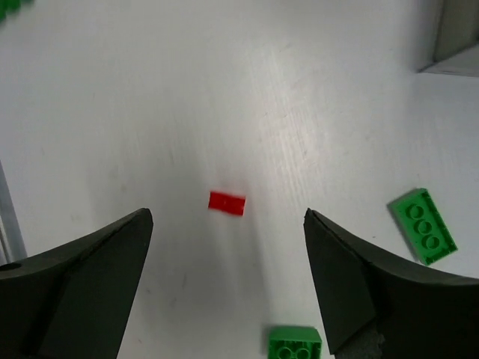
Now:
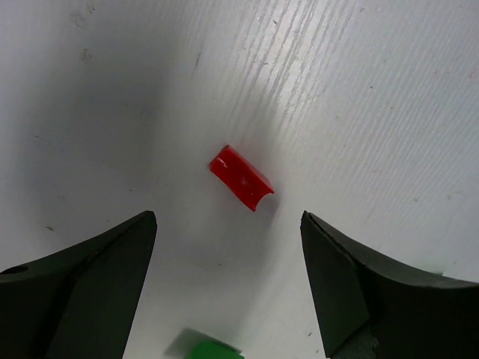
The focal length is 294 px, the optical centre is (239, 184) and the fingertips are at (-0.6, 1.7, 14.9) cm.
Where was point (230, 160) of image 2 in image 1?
[215, 196]
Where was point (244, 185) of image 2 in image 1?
[226, 203]
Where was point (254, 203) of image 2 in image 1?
[240, 211]
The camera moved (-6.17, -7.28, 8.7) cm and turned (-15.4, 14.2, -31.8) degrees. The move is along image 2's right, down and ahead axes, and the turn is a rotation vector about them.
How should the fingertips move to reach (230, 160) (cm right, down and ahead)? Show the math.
In image 1: (215, 196)
Lens distortion: small
Corrected for the turn = (215, 196) rotated by (15.4, -14.2, 31.8) degrees = (160, 81)
Parallax in y = 81 − 160 = -79 px
Pixels from centre = 81 − 184 = -103 px
Depth = (focal length × move down − pixels from centre × move ahead) ÷ parallax = (294 × (-7.28) − (-103) × 8.7) ÷ (-79) = (-2140.32 − (-896.1)) ÷ (-79) = -1244.22 ÷ (-79) = 15.7 cm
Right of the camera = (x − centre x) × depth ÷ focal length = (230 − 239) × 15.7 ÷ 294 = -0.5 cm
Down from the camera = (y − centre y) × depth ÷ focal length = (160 − 184) × 15.7 ÷ 294 = -1.3 cm
Offset = (right, down, depth) − fingertips = (-0.5, -1.3, 15.7) − (-0.6, 1.7, 14.9) = (0.1, -3.0, 0.8) cm
Would closing now pinch that exact spot? no
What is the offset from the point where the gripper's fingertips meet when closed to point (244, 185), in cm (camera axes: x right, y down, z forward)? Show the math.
In image 1: (226, 203)
Lens distortion: small
Corrected for the turn = (226, 203) rotated by (15.4, -14.2, 31.8) degrees = (167, 95)
Parallax in y = 95 − 185 = -90 px
Pixels from centre = 95 − 184 = -89 px
Depth = (focal length × move down − pixels from centre × move ahead) ÷ parallax = (294 × (-7.28) − (-89) × 8.7) ÷ (-90) = (-2140.32 − (-774.3)) ÷ (-90) = -1366.02 ÷ (-90) = 15.2 cm
Right of the camera = (x − centre x) × depth ÷ focal length = (244 − 239) × 15.2 ÷ 294 = 0.3 cm
Down from the camera = (y − centre y) × depth ÷ focal length = (185 − 184) × 15.2 ÷ 294 = 0.1 cm
Offset = (right, down, depth) − fingertips = (0.3, 0.1, 15.2) − (-0.6, 1.7, 14.9) = (0.9, -1.6, 0.3) cm
Would closing now pinch that exact spot? maybe
